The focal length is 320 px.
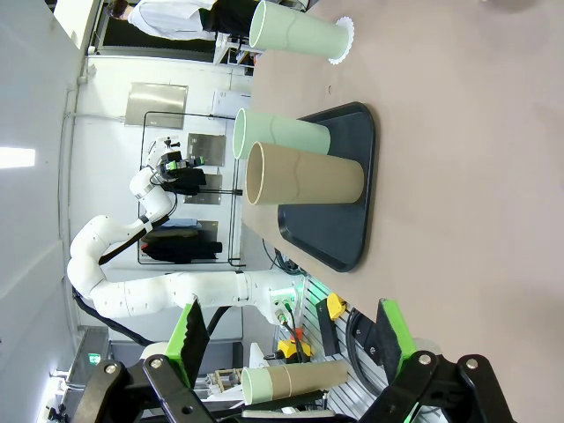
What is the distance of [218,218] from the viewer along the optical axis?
4330 millimetres

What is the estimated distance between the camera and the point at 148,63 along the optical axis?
3734 mm

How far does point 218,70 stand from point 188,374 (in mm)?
4559

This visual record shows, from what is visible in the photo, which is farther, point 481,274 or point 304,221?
point 304,221

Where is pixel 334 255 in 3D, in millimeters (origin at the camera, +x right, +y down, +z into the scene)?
(86, 56, 528)

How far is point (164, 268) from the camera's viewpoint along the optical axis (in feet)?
13.920

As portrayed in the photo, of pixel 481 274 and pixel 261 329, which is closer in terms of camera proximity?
pixel 481 274

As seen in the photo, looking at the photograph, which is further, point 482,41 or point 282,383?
point 282,383

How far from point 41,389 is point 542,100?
4024mm

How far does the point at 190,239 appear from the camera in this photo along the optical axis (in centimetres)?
417.6

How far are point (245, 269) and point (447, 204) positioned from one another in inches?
161.79

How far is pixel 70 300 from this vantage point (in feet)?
12.451

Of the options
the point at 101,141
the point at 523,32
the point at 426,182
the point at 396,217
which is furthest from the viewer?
the point at 101,141

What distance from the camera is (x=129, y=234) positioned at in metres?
1.015

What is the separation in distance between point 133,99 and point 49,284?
2.586 meters

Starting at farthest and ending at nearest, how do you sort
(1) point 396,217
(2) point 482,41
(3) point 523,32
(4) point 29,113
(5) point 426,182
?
(4) point 29,113, (1) point 396,217, (5) point 426,182, (2) point 482,41, (3) point 523,32

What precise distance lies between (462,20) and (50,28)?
11.520ft

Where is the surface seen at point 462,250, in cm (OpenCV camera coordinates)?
(18.3, 3.0, 29.0)

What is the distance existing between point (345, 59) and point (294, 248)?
0.396 m

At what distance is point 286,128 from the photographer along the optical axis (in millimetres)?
507

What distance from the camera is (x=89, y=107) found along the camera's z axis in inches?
139.74

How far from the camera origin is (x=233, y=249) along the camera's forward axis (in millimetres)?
4442

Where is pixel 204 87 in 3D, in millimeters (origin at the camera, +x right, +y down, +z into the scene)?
(-1076, -1825, 4013)
